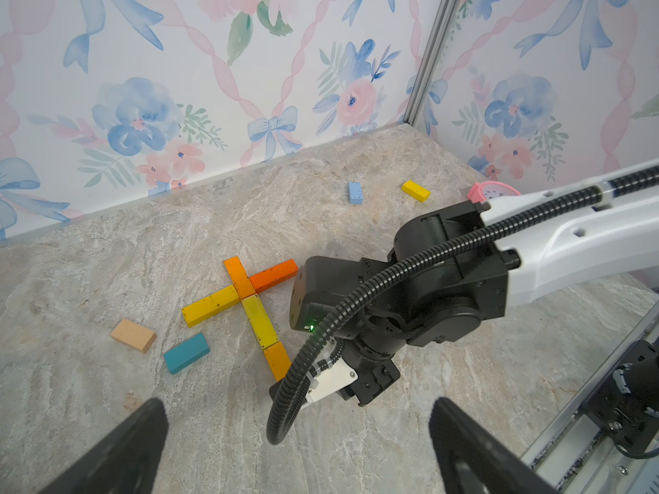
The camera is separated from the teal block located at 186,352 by 38.3 centimetres.
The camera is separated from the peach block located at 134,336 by 38.4 centimetres.
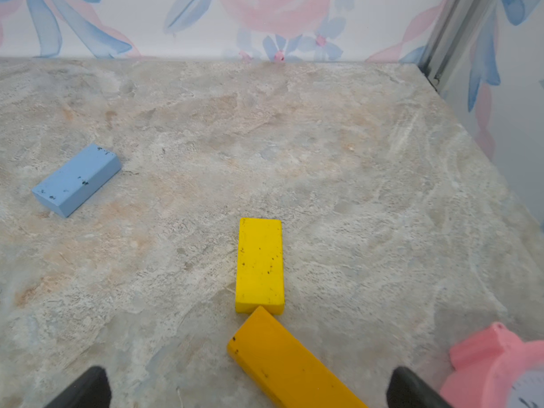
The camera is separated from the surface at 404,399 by 8.8 centimetres.
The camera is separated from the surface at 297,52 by 42.0 centimetres.
